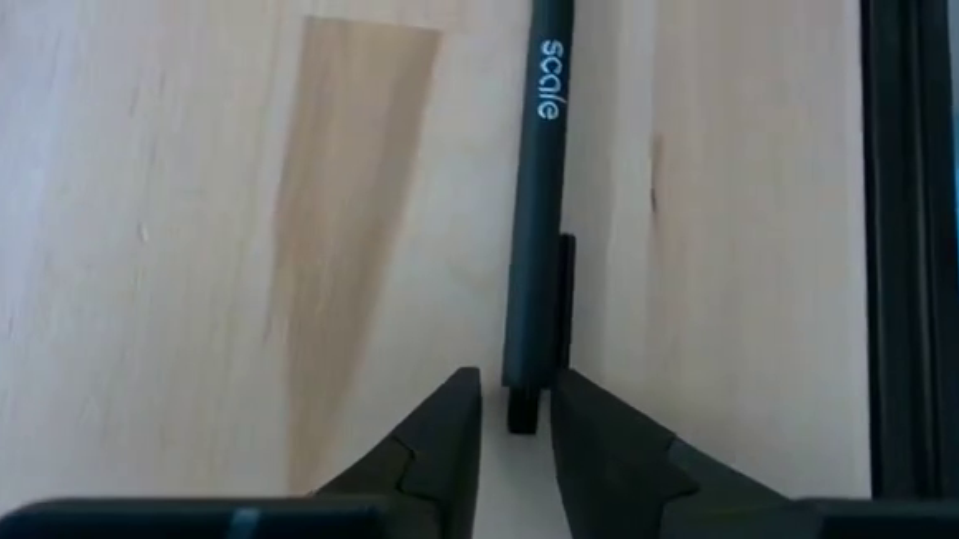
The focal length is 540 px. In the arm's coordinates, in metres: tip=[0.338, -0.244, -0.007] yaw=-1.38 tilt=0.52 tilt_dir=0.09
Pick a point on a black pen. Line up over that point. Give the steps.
Black pen: pixel (533, 215)
Spot straight below the gripper: (524, 395)
Offset right in the picture ≈ 0.001 m
Offset up in the picture ≈ 0.036 m
Picture right, in the arm's axes = (cos(yaw), sin(yaw)) = (cos(-1.38), sin(-1.38)) = (0.190, -0.982)
Picture up, in the arm's axes = (-sin(yaw), cos(yaw)) = (0.982, 0.190)
Move = offset right * picture right + offset up * picture up = 0.001 * (0.190, -0.982) + 0.036 * (0.982, 0.190) = (0.036, 0.006) m
New position = tip + move = (0.338, -0.244) + (0.036, 0.006) = (0.374, -0.238) m
Distance to move = sqrt(0.036^2 + 0.006^2) = 0.036 m
Lined up already (within 0.02 m)? 0.036 >= 0.02, so no
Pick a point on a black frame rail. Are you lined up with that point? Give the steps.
Black frame rail: pixel (900, 248)
Spot straight below the gripper: (524, 395)
Offset right in the picture ≈ 0.085 m
Offset up in the picture ≈ 0.032 m
Picture right, in the arm's axes = (cos(yaw), sin(yaw)) = (cos(-1.38), sin(-1.38)) = (0.190, -0.982)
Picture up, in the arm's axes = (-sin(yaw), cos(yaw)) = (0.982, 0.190)
Move = offset right * picture right + offset up * picture up = 0.085 * (0.190, -0.982) + 0.032 * (0.982, 0.190) = (0.048, -0.077) m
New position = tip + move = (0.338, -0.244) + (0.048, -0.077) = (0.386, -0.321) m
Distance to move = sqrt(0.048^2 + (-0.077)^2) = 0.091 m
Lined up (within 0.02 m)? 0.091 >= 0.02, so no
